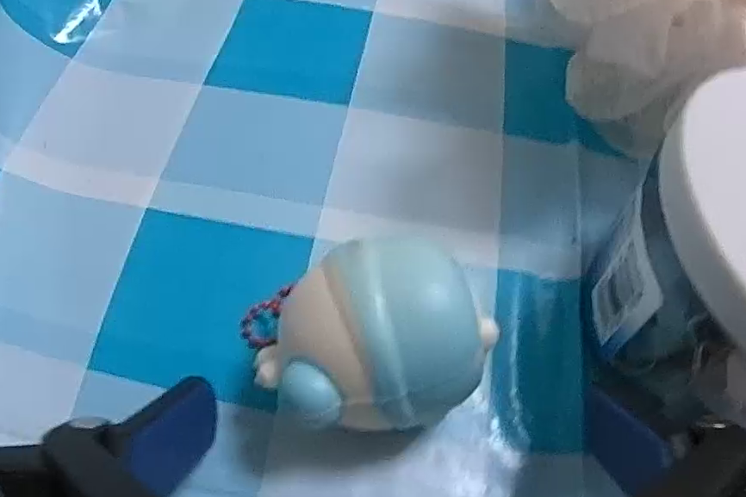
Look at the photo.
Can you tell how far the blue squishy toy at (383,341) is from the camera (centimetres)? 13.1 cm.
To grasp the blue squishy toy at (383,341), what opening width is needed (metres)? My estimate is 0.047 m.
